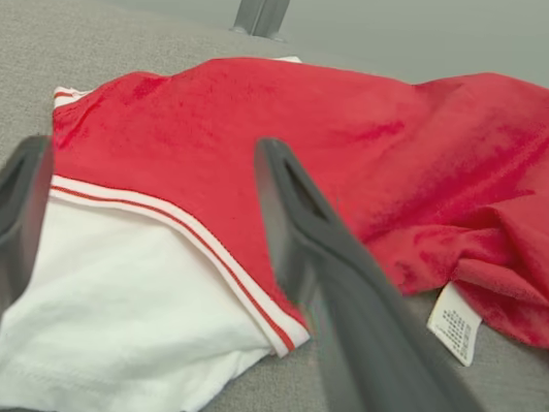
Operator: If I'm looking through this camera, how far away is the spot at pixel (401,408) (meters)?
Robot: 0.066 m
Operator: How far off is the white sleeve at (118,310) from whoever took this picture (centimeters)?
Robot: 20.2 cm
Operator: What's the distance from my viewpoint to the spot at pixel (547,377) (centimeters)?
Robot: 29.6 cm
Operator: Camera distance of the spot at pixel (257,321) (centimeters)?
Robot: 23.1 cm
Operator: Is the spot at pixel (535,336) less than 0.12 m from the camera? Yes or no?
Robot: No
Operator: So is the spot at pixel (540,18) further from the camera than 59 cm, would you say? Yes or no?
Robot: Yes
